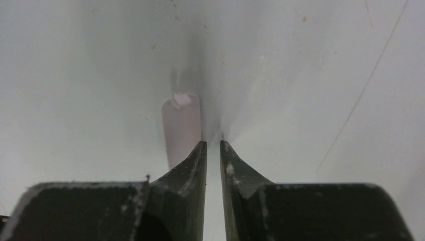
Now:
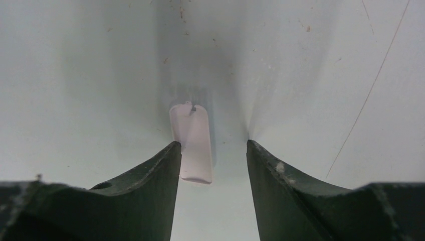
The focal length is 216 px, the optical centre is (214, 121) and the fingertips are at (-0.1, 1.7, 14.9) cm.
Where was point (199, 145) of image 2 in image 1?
[189, 140]
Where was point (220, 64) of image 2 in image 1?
[211, 52]
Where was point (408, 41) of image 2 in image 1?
[407, 37]
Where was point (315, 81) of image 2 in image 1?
[308, 74]
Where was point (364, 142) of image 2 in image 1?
[355, 139]
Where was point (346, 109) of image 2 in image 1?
[339, 105]
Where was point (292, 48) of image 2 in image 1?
[286, 38]
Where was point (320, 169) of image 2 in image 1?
[309, 166]
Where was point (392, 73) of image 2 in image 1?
[389, 69]
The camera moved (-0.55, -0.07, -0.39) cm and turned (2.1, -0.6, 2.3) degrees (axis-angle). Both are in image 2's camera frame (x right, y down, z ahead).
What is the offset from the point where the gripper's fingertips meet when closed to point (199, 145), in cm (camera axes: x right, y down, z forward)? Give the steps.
In image 1: (189, 140)
Lens distortion: small
With the camera's turn undone = (189, 140) rotated by (-2.1, 0.6, -2.3) degrees = (192, 149)
Parallax in x = 192 - 199 = -7 px, too small to triangulate
Depth ≈ 15.2 cm
Right of the camera = (x - centre x) · depth / focal length = (199 - 214) · 15.2 / 216 = -1.1 cm
Down from the camera = (y - centre y) · depth / focal length = (145 - 121) · 15.2 / 216 = 1.7 cm
From the fingertips = (right, down, depth) - fingertips = (-1.1, 1.7, 15.2) - (-0.1, 1.7, 14.9) = (-1.0, 0.0, 0.3) cm
Would closing now pinch that exact spot? yes
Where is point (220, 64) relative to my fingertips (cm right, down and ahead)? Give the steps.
In image 1: (211, 52)
Lens distortion: small
With the camera's turn undone = (211, 52) rotated by (-2.1, 0.6, -2.3) degrees = (211, 61)
Parallax in x = 211 - 220 = -9 px, too small to triangulate
Depth ≈ 13.2 cm
Right of the camera = (x - centre x) · depth / focal length = (220 - 214) · 13.2 / 216 = 0.4 cm
Down from the camera = (y - centre y) · depth / focal length = (64 - 121) · 13.2 / 216 = -3.5 cm
From the fingertips = (right, down, depth) - fingertips = (0.4, -3.5, 13.2) - (-0.1, 1.7, 14.9) = (0.5, -5.2, -1.7) cm
Would closing now pinch that exact spot? no
